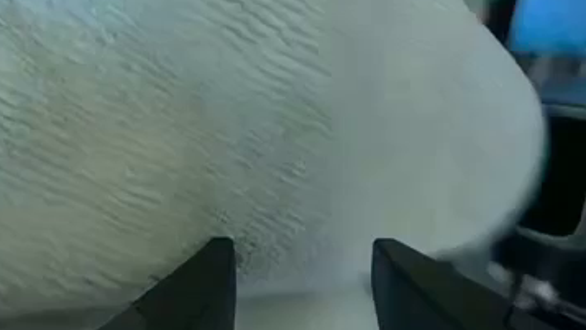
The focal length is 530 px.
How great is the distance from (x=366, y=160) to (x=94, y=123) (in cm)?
6.8

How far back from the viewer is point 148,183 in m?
0.097

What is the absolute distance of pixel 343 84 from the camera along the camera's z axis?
0.402 feet

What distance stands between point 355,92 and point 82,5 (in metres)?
0.064

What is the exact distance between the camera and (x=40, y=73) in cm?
8.4

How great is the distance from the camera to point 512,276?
0.195 meters

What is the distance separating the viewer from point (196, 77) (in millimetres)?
101

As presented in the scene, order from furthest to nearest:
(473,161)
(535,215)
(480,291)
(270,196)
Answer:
(535,215) > (473,161) > (270,196) > (480,291)

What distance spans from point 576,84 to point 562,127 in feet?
0.102

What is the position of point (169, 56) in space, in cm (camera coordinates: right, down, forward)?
(-2.3, -2.0, 9.8)

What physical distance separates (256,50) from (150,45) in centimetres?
2.2

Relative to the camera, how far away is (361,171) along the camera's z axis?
5.19 inches

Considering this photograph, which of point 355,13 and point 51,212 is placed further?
point 355,13

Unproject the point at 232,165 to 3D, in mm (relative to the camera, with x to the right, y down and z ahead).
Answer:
(-13, 0, 109)

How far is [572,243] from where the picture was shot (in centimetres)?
17.5

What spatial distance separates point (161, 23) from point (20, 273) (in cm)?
4.9

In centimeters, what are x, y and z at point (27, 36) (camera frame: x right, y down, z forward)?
(-4.3, -2.1, 8.2)

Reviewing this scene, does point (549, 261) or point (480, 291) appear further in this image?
point (549, 261)

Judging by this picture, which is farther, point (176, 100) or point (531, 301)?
point (531, 301)

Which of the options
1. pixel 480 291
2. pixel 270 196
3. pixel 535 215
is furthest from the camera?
pixel 535 215

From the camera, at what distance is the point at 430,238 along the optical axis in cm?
15.3

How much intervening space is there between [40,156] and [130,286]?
0.094 ft

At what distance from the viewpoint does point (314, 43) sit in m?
0.114
